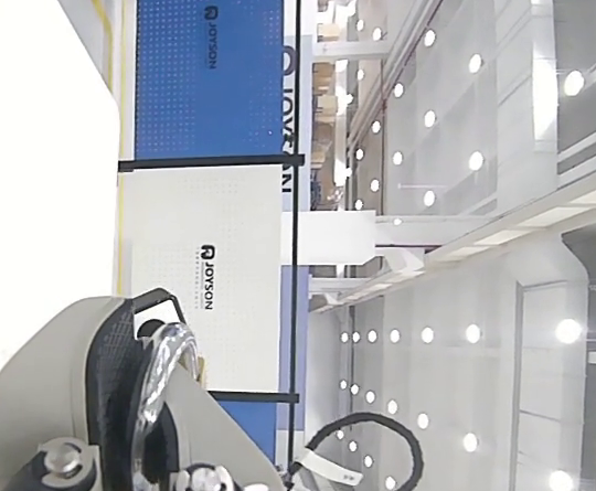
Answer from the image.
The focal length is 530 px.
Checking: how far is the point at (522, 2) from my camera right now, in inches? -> The camera is 229.8 in from the point at (522, 2).
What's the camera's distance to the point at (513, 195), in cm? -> Looks like 562.2 cm.
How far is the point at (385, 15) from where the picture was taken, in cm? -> Approximately 736.5 cm.
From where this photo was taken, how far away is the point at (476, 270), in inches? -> 252.5 in from the camera.
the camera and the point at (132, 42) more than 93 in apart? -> Yes.
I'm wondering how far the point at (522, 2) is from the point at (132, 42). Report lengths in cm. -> Roughly 397.6 cm in a straight line.
